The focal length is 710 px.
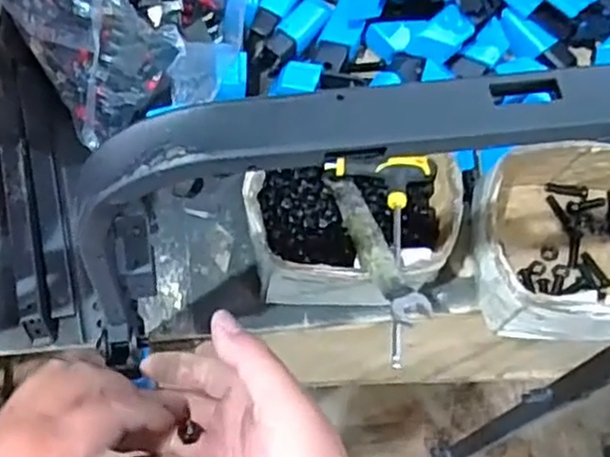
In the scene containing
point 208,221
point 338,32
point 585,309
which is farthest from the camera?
point 338,32

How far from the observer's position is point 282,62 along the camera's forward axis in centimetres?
65.2

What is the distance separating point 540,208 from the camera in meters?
0.661

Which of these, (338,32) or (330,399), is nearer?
(338,32)

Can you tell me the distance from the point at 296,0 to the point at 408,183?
0.216m

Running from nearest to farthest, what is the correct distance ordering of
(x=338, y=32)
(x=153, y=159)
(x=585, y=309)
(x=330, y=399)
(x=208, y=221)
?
(x=153, y=159)
(x=585, y=309)
(x=208, y=221)
(x=338, y=32)
(x=330, y=399)

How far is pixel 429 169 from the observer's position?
599 millimetres

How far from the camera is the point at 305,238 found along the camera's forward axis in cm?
59.5

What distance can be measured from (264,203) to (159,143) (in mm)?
295

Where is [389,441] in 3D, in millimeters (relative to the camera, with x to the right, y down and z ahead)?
(148, 383, 1298)

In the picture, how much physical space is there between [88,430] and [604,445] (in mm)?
1228

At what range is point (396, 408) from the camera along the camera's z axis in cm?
129.5

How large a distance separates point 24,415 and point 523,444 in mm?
1147

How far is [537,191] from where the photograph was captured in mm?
672

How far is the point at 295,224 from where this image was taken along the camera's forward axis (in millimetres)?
600

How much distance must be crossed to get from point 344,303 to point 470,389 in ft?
2.783

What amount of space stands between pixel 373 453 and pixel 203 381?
0.940 m

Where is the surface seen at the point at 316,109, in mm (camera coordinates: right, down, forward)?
(4, -51, 313)

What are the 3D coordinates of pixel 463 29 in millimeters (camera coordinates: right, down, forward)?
(137, -176, 665)

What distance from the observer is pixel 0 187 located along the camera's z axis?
59.1cm

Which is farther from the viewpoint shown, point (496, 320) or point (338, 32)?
point (338, 32)

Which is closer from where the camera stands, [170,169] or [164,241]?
[170,169]

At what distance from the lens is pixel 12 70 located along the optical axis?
2.068 feet
